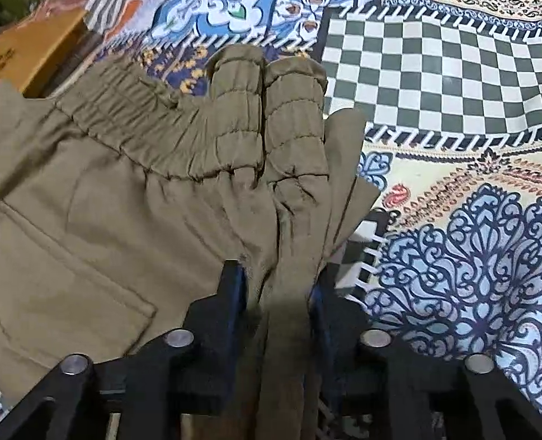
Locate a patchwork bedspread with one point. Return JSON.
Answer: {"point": [504, 99]}
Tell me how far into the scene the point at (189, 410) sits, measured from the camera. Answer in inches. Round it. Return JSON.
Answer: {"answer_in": 3}
